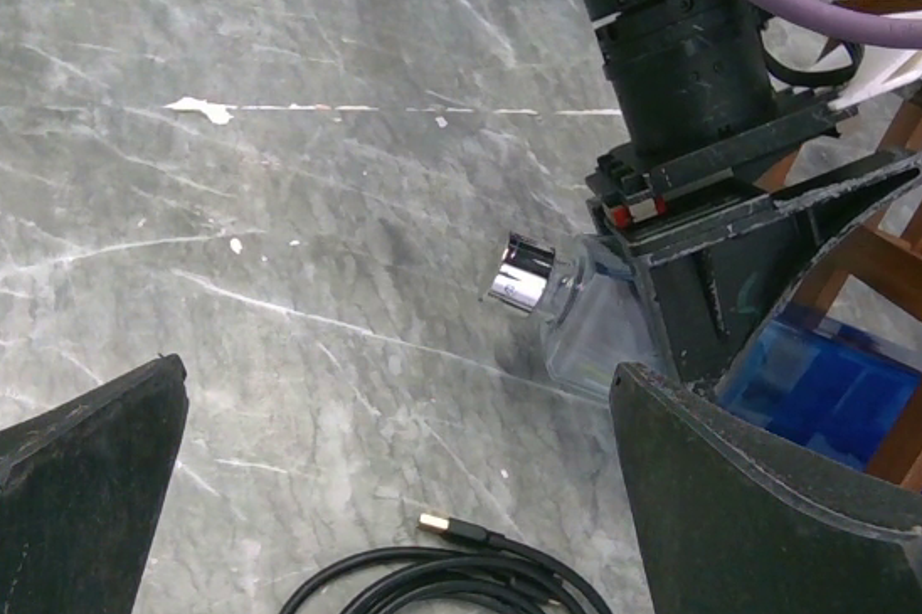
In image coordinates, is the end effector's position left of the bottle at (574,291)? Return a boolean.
true
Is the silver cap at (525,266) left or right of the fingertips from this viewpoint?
right
